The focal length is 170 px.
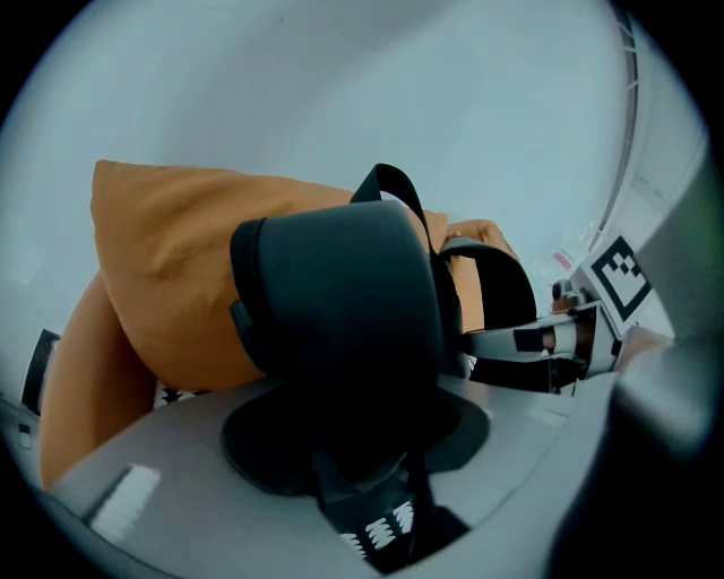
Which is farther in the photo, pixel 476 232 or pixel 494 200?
pixel 494 200

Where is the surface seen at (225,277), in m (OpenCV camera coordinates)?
(-0.132, -0.010, 0.141)

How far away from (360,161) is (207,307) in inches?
13.02

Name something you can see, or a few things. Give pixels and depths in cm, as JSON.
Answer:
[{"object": "backpack", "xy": [341, 307], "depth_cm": 5.8}]

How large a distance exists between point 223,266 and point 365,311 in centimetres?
16.0

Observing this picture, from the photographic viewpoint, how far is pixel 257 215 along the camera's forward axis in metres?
0.149

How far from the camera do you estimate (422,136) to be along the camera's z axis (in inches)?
10.35

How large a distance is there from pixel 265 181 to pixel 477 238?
1.458ft

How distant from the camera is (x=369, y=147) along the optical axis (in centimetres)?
26.2

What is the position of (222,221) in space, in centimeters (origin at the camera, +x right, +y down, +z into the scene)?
(-13.4, -6.5, 13.2)

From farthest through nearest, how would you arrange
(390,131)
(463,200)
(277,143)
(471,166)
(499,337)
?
(463,200), (471,166), (390,131), (277,143), (499,337)

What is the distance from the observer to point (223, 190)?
0.131 metres

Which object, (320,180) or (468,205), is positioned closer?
(320,180)

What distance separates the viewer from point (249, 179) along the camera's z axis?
0.154 metres

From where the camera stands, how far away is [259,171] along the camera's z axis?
9.24 inches

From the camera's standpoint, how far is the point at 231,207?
0.136m

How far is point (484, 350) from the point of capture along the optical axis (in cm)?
13.6

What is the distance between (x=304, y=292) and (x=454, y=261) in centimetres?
31.4
